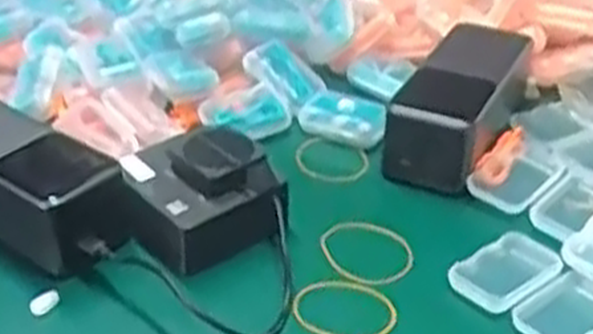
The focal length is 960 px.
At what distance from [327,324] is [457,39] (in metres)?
0.230

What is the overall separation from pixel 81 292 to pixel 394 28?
30.7 centimetres

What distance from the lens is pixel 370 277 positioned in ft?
1.617

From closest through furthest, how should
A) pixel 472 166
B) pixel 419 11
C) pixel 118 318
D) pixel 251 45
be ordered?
pixel 118 318 < pixel 472 166 < pixel 251 45 < pixel 419 11

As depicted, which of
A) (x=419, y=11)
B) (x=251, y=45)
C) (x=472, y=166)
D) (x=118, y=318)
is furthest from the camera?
(x=419, y=11)

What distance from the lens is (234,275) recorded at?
0.489m

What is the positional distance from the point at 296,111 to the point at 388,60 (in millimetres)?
93

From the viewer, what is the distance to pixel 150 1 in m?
0.647

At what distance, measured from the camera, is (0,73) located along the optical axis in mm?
629

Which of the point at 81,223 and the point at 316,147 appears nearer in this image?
the point at 81,223

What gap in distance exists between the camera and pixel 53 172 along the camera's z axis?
49.9cm

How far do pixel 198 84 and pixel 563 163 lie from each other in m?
0.222

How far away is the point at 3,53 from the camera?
622 millimetres

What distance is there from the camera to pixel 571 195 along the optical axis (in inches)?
21.52

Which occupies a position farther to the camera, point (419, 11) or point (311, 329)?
point (419, 11)

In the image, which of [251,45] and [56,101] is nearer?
[56,101]

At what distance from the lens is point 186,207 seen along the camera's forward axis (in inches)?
19.20

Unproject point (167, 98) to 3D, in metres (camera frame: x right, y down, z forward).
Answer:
(-0.080, -0.043, 0.598)

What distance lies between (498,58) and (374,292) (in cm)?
19.8

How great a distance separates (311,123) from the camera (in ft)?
1.969

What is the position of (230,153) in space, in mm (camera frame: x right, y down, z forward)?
(-35, -7, 508)

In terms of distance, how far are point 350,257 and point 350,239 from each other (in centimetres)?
1.6

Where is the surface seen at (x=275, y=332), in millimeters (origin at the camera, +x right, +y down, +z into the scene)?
(-10, 79, 458)
